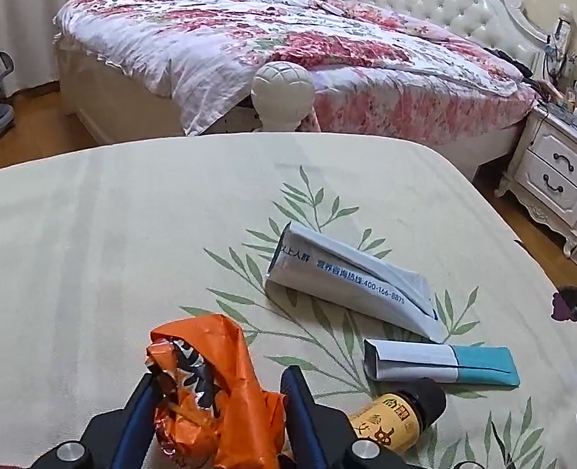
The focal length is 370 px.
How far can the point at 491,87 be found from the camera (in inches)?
44.02

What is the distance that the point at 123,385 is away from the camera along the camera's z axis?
0.125 meters

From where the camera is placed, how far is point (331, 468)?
0.067m

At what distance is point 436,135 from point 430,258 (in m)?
0.869

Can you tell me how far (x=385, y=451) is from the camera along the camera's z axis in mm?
71

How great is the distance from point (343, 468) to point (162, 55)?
2.336ft

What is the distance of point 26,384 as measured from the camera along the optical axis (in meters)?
0.114

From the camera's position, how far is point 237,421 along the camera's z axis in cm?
8.8

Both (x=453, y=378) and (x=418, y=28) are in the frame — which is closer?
(x=453, y=378)

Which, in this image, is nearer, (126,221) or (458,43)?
(126,221)

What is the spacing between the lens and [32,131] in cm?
164.3

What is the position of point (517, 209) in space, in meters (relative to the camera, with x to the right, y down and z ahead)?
(1.256, -0.184, 1.720)

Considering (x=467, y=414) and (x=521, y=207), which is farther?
(x=521, y=207)

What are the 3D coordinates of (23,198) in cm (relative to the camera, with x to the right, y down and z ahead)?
(-18.1, -3.2, 20.7)

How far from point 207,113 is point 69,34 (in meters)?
1.093

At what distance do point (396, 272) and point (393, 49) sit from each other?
871 mm

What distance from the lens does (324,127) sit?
64.3 cm
